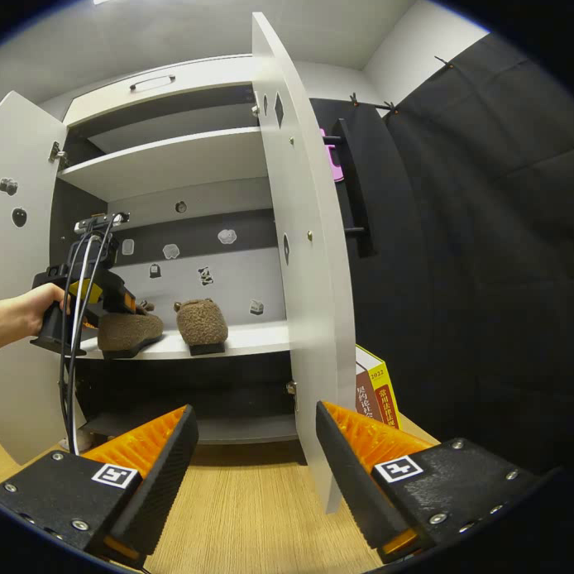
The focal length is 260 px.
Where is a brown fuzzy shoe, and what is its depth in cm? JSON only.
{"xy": [199, 318], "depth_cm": 39.0}
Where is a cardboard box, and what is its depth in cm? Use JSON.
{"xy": [375, 397], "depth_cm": 41.0}
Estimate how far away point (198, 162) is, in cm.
54.8
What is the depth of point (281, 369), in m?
0.70
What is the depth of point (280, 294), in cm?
72.7
